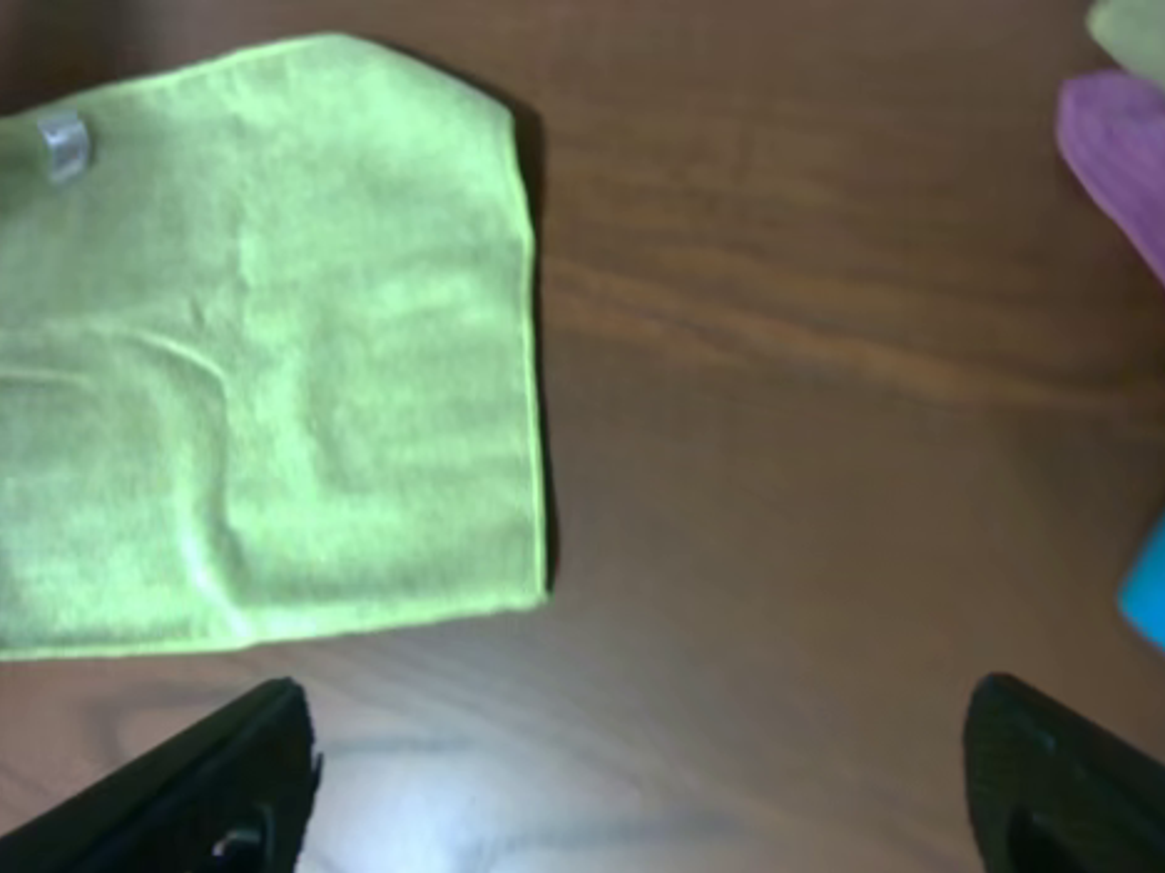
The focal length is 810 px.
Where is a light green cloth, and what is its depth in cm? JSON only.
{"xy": [255, 468], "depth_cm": 38.0}
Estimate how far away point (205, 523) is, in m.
0.38
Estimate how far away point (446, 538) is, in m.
0.35
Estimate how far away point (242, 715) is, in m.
0.08
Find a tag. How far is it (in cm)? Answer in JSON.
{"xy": [63, 128], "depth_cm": 43.9}
